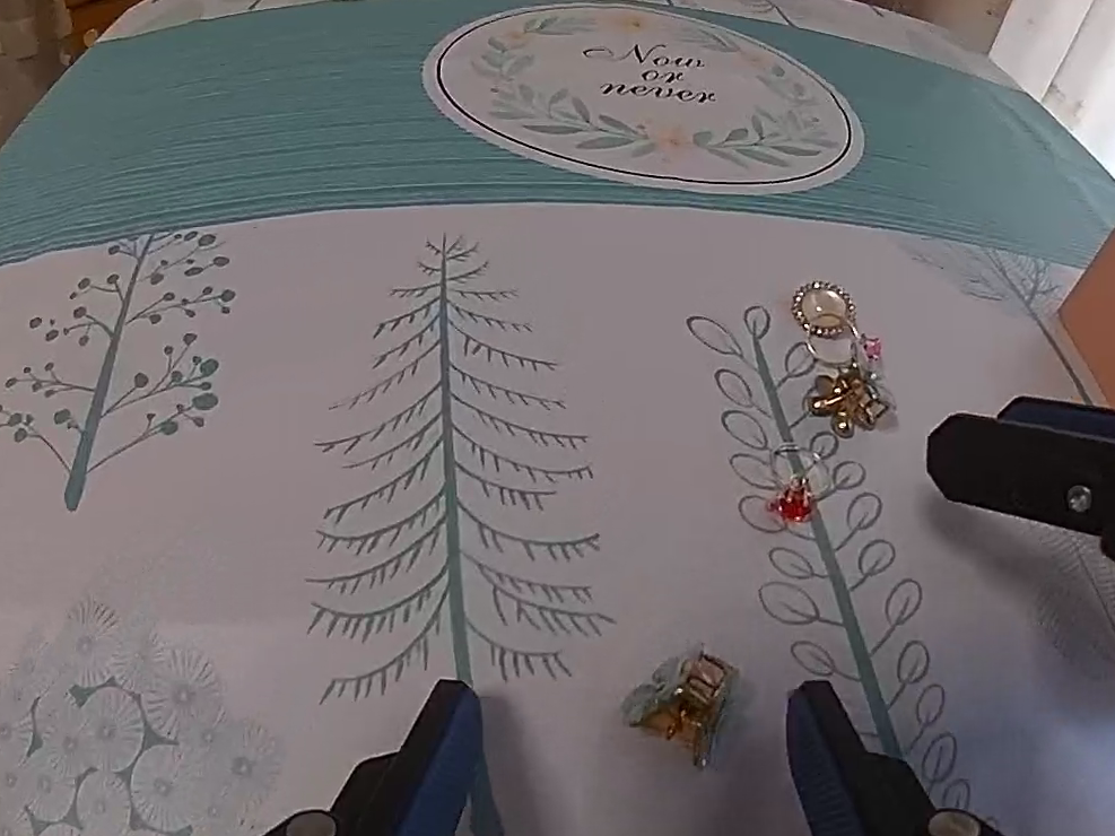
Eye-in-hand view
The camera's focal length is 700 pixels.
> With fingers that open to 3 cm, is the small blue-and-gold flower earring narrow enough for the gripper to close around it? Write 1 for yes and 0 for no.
1
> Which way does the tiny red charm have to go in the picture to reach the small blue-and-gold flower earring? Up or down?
Down.
